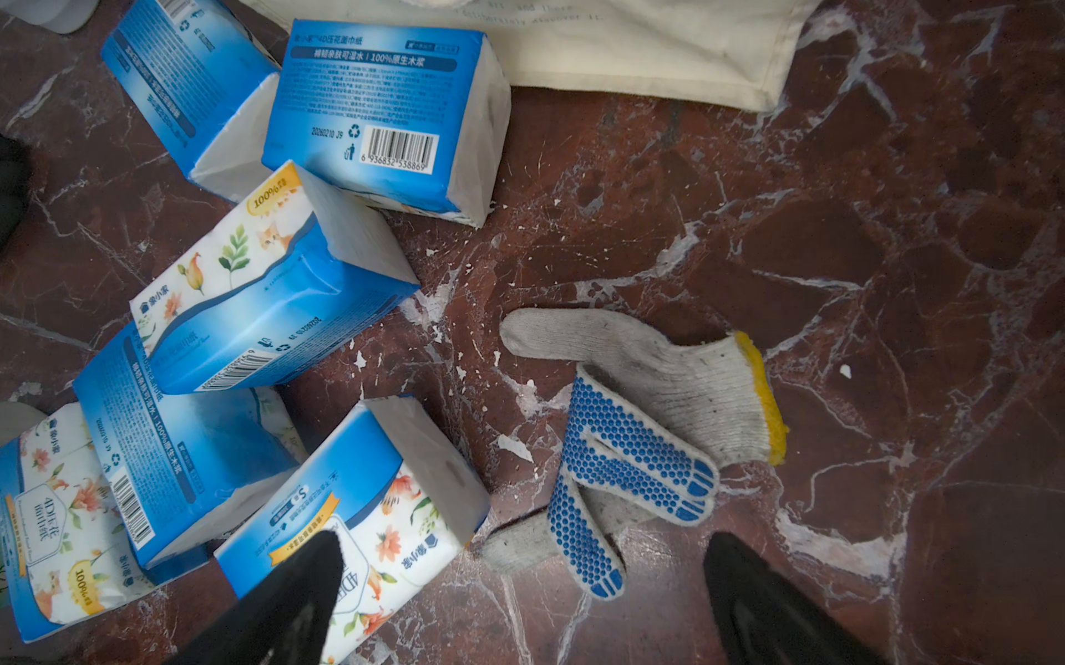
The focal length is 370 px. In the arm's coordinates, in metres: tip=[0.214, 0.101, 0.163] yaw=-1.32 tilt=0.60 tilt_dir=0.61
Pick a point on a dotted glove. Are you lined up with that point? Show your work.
Dotted glove: pixel (664, 403)
Spot straight below the gripper: (575, 445)
Error right in the picture ~ 0.053 m
Error up in the picture ~ 0.025 m
Picture right, in the arm's axes = (cos(yaw), sin(yaw)) = (cos(-1.32), sin(-1.32)) = (0.248, -0.969)
Picture up, in the arm's axes = (-sin(yaw), cos(yaw)) = (0.969, 0.248)
Move = error right * picture right + error up * picture up = 0.053 * (0.248, -0.969) + 0.025 * (0.969, 0.248) = (0.037, -0.045) m
Target = tip + move = (0.214, 0.101) + (0.037, -0.045) = (0.251, 0.056) m
Length of the move = sqrt(0.037**2 + (-0.045)**2) = 0.058 m
Lined up (within 0.02 m)? 0.058 >= 0.02, so no
